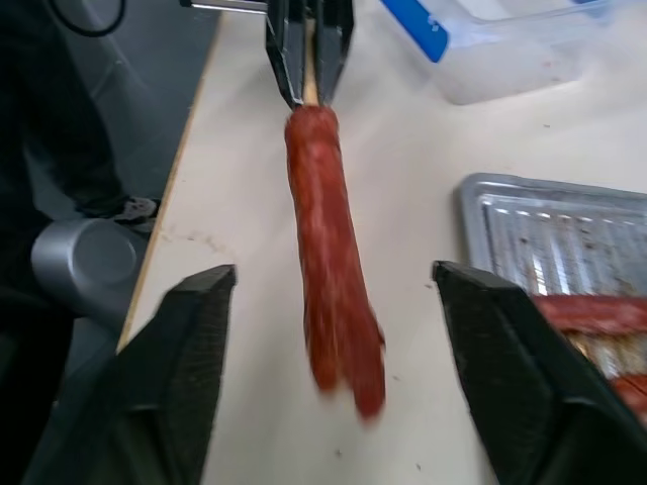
Input: For this image, determine the depth of the surface at (225, 178). Measure in inches. A rough figure will do. Reply in plain English.
Output: The surface at (225, 178) sits 10 inches from the camera.
Input: Checking: how far is the surface at (519, 289) from the surface at (435, 217)? Measure in inches. A rough figure will do. Reply in plain English.
Output: The surface at (519, 289) and the surface at (435, 217) are 7 inches apart.
Input: does the surface at (42, 244) exceed 29 inches in distance from the camera
Yes or no?
Output: no
Input: Say the depth of the surface at (435, 217). Measure in inches. A rough figure will do. Reply in plain English.
Output: The camera is separated from the surface at (435, 217) by 9 inches.
Input: how far between the surface at (208, 306) and the surface at (225, 178)
Measure in inches. A rough figure will do. Reply in plain English.
Output: Taking depth into account, the surface at (208, 306) and the surface at (225, 178) are 8 inches apart.
